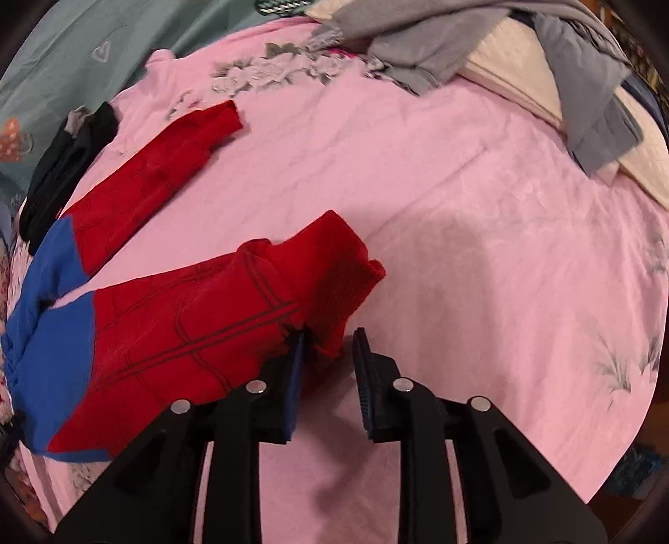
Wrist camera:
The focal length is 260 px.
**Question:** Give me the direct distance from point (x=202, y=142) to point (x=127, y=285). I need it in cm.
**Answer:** 13.8 cm

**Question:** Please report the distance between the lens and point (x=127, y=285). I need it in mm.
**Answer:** 157 mm

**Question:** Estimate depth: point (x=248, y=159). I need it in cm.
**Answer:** 19.5 cm

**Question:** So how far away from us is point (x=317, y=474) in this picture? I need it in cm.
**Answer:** 9.1 cm

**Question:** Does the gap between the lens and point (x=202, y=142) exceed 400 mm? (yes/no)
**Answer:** no

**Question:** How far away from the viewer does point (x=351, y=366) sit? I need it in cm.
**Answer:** 11.4 cm

